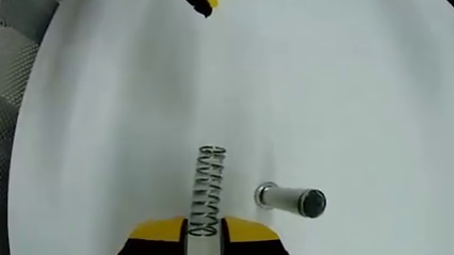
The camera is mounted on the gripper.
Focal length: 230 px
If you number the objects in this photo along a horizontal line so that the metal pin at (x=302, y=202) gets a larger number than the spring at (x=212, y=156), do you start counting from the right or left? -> left
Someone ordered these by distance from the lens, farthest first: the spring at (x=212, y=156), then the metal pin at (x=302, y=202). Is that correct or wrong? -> correct
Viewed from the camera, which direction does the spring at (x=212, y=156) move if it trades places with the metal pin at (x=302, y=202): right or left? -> right
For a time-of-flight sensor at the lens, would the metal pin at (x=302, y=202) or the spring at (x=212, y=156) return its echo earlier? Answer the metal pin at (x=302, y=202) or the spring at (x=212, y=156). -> the metal pin
